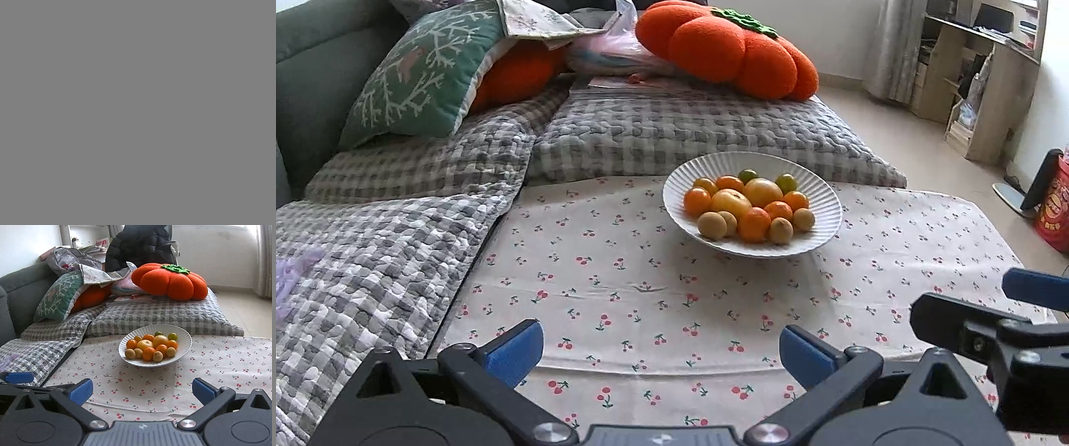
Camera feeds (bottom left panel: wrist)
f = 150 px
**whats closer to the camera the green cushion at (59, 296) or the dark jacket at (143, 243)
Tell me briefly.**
It's the green cushion.

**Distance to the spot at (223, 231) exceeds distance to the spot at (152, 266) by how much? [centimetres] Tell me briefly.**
Close to 93.3 centimeters.

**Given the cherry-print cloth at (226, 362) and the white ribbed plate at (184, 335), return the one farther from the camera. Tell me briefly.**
The white ribbed plate sits farther back.

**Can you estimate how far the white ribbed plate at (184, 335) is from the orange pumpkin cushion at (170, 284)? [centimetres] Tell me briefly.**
Around 24.9 centimeters.

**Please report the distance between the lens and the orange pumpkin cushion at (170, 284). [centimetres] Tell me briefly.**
Somewhere near 58.2 centimeters.

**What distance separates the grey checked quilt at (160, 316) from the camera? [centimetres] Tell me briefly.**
The depth is 54.7 centimeters.

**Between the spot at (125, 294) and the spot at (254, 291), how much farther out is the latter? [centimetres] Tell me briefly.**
About 104.6 centimeters.

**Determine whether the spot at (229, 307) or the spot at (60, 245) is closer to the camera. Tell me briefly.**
The spot at (60, 245) is the nearer one.

